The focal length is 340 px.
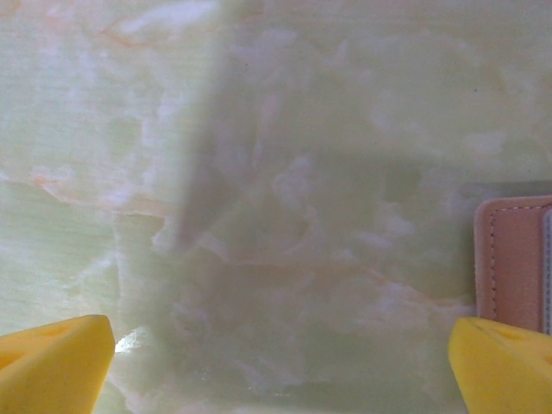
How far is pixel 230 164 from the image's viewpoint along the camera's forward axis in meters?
0.102

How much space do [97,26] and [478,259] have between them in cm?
13.4

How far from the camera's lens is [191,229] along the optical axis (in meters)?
0.103

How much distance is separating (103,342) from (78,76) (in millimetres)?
80

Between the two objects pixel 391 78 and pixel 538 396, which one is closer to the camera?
pixel 538 396

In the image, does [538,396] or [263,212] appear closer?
[538,396]

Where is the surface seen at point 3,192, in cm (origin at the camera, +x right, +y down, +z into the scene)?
(-8.8, -0.4, 10.8)

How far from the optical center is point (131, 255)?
105 millimetres

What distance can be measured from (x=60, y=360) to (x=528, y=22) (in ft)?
0.480

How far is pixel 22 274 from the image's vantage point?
10.8cm

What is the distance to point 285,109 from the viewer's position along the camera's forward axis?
0.328ft

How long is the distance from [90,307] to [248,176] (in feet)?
0.215

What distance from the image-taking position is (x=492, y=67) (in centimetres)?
9.5

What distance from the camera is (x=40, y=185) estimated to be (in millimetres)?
107

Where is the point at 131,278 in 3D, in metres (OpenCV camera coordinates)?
(-0.045, 0.022, 0.105)

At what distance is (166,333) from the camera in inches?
4.14

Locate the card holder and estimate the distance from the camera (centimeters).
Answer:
(510,263), 9.6 centimeters
